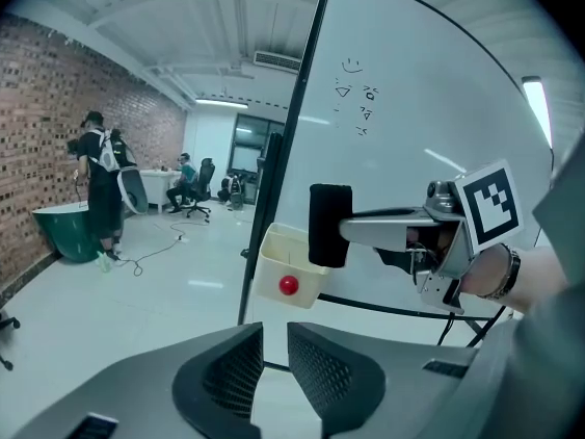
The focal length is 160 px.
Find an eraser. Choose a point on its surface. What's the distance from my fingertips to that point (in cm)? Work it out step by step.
Where the fingertips would meet: at (290, 315), depth: about 11.0 cm
Eraser: at (328, 224), depth: about 18.1 cm
Ahead = object depth - fingertip depth = 18.1 - 11.0 = 7.1 cm
Right of the fingertips: about 5.0 cm
Down from the fingertips: about -7.5 cm
Straight-line distance = sqrt(ahead^2 + right^2 + down^2) = sqrt(7.1^2 + 5.0^2 + (-7.5)^2) = 11.5 cm
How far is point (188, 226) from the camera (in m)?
2.456
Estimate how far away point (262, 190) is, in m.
0.288
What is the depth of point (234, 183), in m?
3.488
